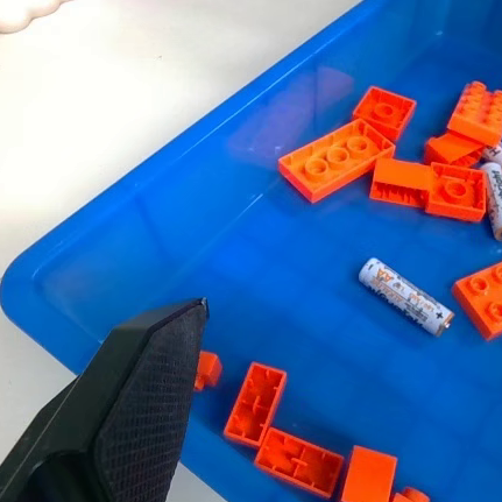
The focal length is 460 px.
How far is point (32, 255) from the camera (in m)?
0.160
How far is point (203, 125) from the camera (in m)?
0.198
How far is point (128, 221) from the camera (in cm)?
18.3
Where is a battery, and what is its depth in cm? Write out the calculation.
Position in the image: (376, 276)
Edges: (363, 265), (447, 327)
Apparent size = sqrt((447 - 363)**2 + (327 - 265)**2) = 104 px
Real size ~ 4.8 cm
Distance = focal length * real size / apparent size = 460 * 4.8 / 104 = 21.2 cm
